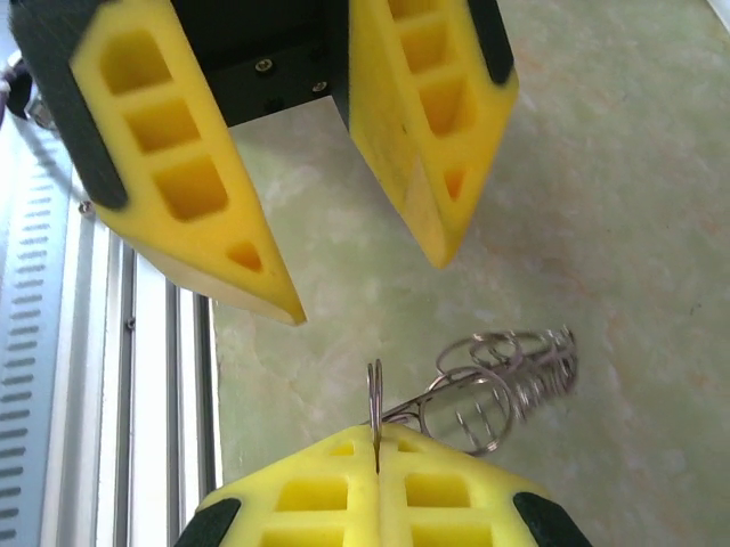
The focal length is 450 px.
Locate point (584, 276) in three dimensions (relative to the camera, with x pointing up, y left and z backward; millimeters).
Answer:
(-1, -156, -318)

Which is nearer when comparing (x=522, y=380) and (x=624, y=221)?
(x=522, y=380)

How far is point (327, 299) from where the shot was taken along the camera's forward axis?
0.999 ft

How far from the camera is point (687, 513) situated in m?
0.264

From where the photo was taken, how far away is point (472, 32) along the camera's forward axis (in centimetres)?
8.8

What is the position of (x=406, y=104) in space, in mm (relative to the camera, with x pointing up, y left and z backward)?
(33, -7, -86)

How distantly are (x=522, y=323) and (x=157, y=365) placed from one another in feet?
0.802

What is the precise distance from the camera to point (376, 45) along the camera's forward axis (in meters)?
0.090

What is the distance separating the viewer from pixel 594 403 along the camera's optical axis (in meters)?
0.285

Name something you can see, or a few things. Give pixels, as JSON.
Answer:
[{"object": "wire coil", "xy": [508, 382]}, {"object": "keyring", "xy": [373, 393]}]

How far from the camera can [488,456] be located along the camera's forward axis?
0.272m

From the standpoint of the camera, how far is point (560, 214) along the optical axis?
335 mm

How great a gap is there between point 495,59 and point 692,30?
0.467m

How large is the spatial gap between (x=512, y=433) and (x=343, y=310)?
0.437 ft

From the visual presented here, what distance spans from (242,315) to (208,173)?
8.98 inches

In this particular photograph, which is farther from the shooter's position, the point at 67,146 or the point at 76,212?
the point at 76,212

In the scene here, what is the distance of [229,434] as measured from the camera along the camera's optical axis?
270 mm

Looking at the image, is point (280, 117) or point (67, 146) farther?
point (280, 117)
